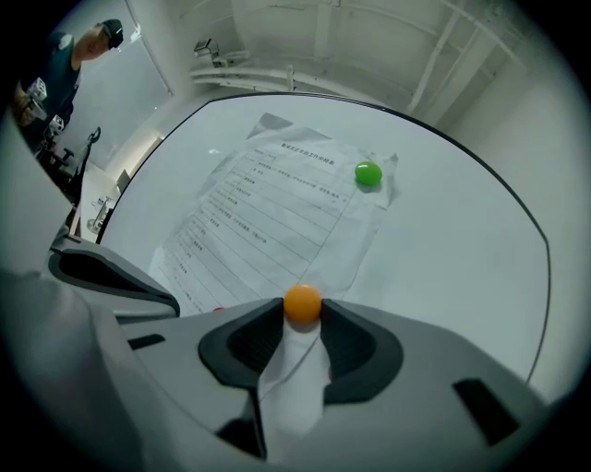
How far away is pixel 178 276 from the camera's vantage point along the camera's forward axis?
128mm

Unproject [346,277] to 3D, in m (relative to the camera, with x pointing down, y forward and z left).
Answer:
(0.036, 0.108, -0.039)

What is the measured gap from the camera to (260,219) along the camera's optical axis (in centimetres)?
13.6

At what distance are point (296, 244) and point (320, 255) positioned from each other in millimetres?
23

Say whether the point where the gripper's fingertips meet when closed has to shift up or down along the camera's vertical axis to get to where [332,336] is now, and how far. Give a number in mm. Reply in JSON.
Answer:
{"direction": "down", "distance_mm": 21}

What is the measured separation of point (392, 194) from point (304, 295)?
0.432ft

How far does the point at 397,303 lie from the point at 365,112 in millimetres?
291

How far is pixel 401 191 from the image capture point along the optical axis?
0.413ft

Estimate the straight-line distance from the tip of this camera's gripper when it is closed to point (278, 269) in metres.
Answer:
0.026

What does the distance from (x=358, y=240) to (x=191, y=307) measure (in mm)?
180

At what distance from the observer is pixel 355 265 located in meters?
0.110

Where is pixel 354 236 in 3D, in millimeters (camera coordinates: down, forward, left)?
(3, 118, -48)

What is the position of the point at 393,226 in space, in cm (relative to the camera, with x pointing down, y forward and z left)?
(-0.6, 11.5, -8.8)

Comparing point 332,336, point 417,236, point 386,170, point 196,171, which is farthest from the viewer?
point 196,171

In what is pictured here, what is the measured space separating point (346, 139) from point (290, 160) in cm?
8.3

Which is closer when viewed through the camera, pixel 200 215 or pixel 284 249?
pixel 284 249

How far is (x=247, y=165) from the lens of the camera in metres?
0.166

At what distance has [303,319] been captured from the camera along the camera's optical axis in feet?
0.351

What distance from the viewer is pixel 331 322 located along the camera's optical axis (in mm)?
90

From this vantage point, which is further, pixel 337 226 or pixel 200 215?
pixel 200 215

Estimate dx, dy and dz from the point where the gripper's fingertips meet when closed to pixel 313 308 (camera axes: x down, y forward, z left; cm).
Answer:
(1.1, 0.4, -1.9)

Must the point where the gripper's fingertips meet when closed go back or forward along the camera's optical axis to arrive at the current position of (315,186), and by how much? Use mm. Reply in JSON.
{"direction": "forward", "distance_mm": 34}

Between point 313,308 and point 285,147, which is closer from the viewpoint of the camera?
point 313,308

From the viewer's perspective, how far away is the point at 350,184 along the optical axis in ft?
0.445

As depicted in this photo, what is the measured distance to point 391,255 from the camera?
0.107 m

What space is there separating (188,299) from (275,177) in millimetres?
166

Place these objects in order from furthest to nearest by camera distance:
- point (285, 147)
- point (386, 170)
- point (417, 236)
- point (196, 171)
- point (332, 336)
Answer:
point (196, 171), point (285, 147), point (386, 170), point (417, 236), point (332, 336)
